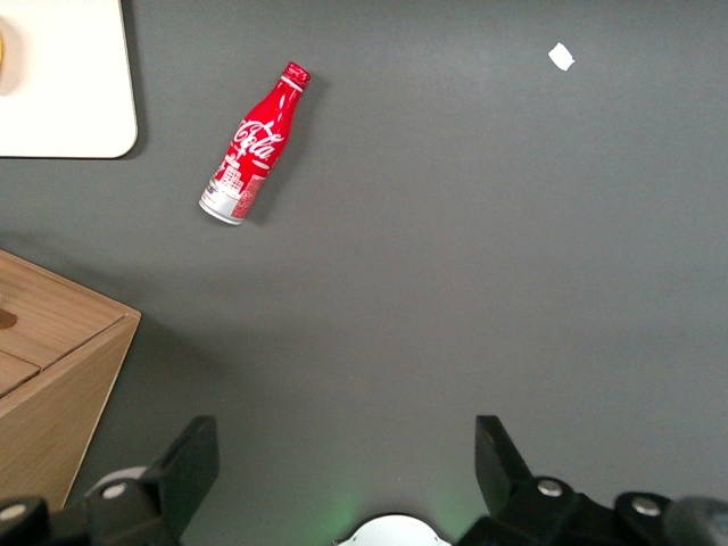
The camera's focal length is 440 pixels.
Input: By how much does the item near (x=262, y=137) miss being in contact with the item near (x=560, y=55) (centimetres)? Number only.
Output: 27
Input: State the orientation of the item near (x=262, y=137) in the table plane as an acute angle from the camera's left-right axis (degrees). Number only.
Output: 57
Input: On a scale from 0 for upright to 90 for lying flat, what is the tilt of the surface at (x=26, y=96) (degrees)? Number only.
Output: 90
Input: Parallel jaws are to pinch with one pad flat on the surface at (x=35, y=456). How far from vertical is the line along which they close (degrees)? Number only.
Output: 89
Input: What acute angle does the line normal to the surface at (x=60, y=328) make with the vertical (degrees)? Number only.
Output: 90
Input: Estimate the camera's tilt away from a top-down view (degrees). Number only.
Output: 16
